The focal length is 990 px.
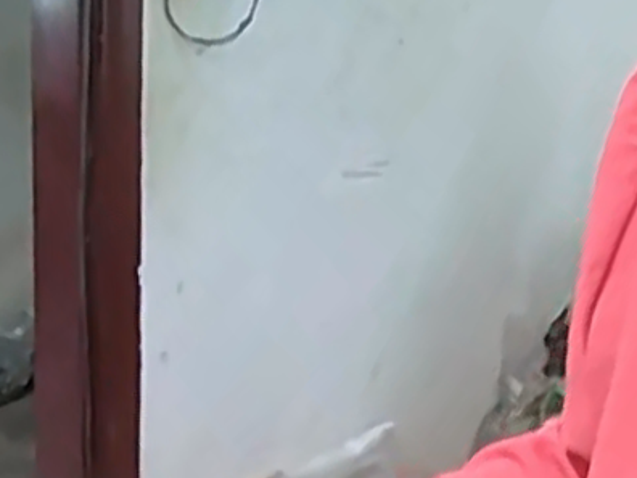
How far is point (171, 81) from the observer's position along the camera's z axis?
5.051 feet

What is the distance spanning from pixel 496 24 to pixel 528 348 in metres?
0.786

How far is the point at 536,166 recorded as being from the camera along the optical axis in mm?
2319

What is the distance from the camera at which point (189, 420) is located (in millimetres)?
1723

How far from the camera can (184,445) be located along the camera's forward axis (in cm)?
172.1

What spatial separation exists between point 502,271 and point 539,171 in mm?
259

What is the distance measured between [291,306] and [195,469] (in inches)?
13.24

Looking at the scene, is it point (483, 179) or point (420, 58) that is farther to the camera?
point (483, 179)

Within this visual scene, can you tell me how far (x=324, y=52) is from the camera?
1756 mm

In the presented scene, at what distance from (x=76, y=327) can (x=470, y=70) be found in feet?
3.322

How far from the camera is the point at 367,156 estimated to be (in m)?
1.896

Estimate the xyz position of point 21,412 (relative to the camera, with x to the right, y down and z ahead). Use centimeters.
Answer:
(-79.4, 46.5, 264.5)

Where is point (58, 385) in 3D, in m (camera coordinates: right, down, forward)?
(-0.437, 0.246, 1.662)

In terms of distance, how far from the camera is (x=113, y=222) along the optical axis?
5.004 ft

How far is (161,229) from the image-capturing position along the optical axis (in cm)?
158.6

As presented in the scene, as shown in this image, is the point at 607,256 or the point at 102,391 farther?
the point at 102,391

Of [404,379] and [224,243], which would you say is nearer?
[224,243]

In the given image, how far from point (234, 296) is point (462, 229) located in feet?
2.099

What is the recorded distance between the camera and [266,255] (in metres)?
1.745

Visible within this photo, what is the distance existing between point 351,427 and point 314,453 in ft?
0.314

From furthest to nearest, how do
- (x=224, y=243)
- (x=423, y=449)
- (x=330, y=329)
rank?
(x=423, y=449) → (x=330, y=329) → (x=224, y=243)

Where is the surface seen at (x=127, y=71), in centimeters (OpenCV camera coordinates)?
(-29.1, -25.6, 149.5)

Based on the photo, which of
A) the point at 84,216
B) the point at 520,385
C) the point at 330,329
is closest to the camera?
the point at 84,216
